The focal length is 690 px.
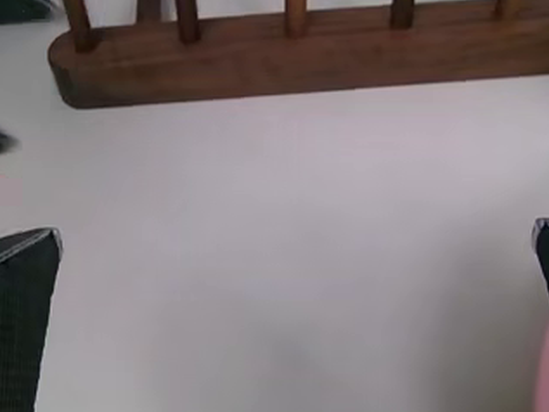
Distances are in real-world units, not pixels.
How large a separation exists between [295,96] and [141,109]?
0.056 meters

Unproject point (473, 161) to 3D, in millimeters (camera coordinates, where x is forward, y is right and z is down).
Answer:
(224, 64, -14)

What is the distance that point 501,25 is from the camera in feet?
0.798

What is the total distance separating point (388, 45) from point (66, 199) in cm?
12.1

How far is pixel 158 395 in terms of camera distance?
175mm

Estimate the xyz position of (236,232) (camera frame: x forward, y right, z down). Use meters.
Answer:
(0.210, -0.012, 0.008)

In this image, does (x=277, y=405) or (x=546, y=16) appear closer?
(x=277, y=405)

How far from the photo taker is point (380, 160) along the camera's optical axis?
0.744 feet

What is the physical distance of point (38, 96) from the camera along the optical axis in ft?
0.828

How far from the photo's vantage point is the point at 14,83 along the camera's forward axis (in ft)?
0.842

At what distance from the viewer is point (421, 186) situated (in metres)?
0.218

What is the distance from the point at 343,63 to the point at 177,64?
59 millimetres

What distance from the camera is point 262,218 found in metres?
0.213

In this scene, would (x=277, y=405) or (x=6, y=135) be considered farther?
(x=6, y=135)

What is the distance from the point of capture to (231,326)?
0.188 metres

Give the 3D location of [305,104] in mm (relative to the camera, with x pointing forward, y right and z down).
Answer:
(246, 11, -36)

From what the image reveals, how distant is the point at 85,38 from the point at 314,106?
0.084 m

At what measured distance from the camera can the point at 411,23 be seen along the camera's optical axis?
24.2cm

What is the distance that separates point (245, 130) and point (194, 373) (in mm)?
93

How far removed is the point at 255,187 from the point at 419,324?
0.068 meters

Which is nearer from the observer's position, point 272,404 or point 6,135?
point 272,404
